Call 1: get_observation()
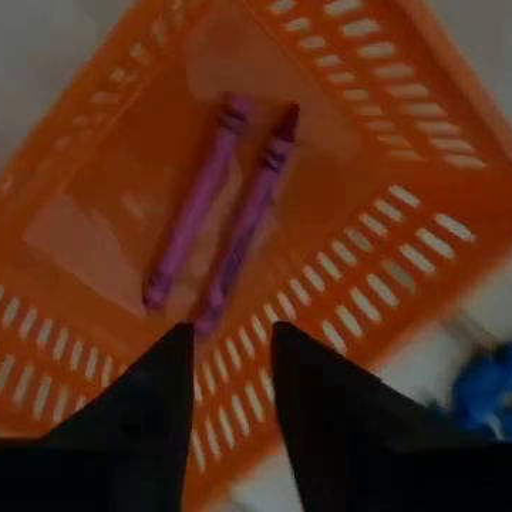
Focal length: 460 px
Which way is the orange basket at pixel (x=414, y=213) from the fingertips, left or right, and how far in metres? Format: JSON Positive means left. {"left_m": -0.061}
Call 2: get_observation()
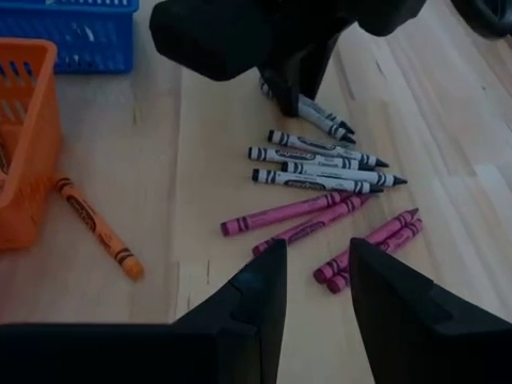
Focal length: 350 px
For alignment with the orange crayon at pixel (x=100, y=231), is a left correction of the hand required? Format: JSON {"answer": true}
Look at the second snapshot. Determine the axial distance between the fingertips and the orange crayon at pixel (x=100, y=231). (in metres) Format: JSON {"answer_m": 0.074}
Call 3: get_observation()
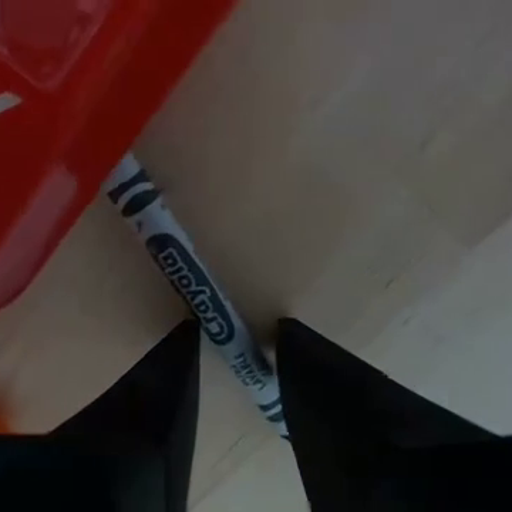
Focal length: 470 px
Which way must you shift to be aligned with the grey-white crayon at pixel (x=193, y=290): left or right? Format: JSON {"answer": "left"}
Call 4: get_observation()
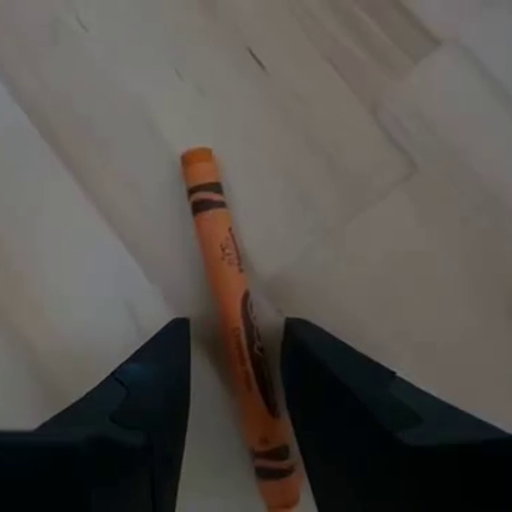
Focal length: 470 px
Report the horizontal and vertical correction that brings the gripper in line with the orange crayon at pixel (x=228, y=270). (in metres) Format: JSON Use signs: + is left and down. {"left_m": 0.003, "down_m": -0.018}
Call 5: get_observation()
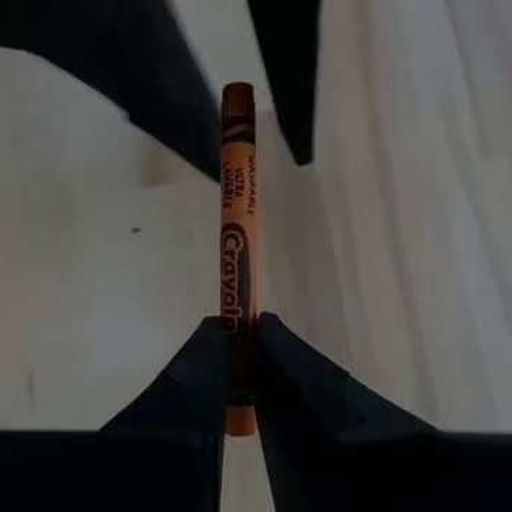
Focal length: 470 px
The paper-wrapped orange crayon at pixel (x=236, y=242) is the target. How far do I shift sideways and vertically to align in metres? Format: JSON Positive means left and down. {"left_m": 0.001, "down_m": -0.023}
